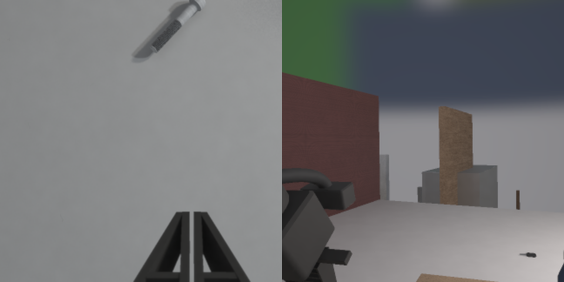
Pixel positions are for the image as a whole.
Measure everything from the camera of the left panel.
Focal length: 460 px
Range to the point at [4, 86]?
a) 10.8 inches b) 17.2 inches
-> a
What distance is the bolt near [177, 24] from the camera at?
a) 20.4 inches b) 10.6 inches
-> b
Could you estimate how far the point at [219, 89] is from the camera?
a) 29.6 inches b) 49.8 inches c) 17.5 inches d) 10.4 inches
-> d
